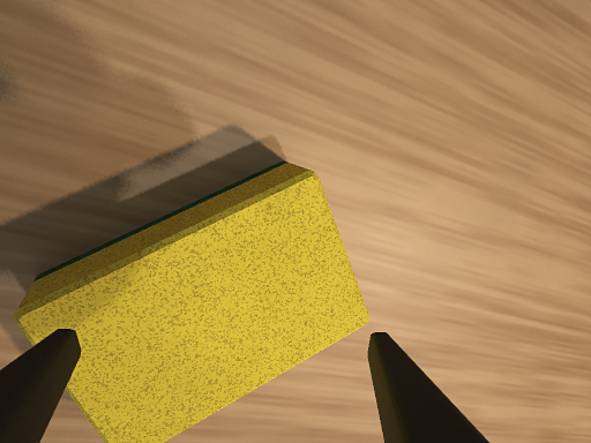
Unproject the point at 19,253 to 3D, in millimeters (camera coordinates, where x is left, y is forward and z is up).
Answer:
(105, 165, -12)

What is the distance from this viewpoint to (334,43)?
0.187m

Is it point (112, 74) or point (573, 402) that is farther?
point (573, 402)

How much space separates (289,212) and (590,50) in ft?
0.658

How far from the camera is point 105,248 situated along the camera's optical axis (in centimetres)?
16.6

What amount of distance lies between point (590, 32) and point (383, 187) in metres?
0.144

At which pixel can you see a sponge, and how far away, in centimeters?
[200, 305], 15.7 centimeters

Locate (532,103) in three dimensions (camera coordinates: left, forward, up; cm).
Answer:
(-12.6, 23.1, 6.3)

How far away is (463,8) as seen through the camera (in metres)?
0.204

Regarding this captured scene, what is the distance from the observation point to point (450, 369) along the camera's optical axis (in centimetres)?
25.8

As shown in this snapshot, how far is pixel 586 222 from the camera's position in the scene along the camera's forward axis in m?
0.267

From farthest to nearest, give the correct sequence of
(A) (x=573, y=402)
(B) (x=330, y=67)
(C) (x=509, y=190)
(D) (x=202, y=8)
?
(A) (x=573, y=402) > (C) (x=509, y=190) > (B) (x=330, y=67) > (D) (x=202, y=8)

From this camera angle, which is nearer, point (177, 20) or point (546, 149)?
point (177, 20)

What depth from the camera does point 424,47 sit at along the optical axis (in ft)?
0.661

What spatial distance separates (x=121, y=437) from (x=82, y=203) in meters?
0.089

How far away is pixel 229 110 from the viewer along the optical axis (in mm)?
178

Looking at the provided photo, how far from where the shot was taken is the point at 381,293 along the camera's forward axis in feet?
0.745

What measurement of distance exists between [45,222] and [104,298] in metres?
0.045
